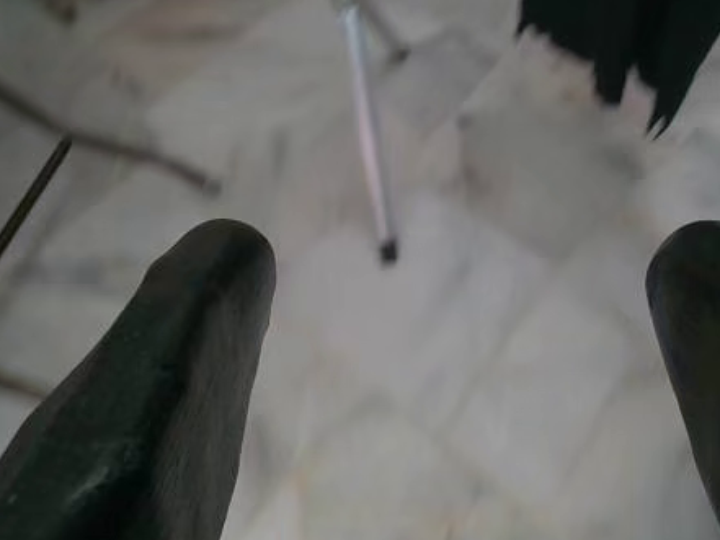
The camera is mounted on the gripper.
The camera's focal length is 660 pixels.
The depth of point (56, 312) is 100.0 cm.
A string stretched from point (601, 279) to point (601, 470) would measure 24.8 cm.
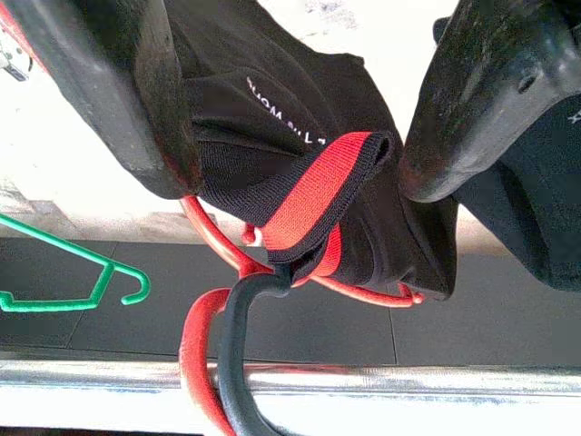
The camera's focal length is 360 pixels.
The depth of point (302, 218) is 10.9 cm.
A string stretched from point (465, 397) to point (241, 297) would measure 6.8 cm.
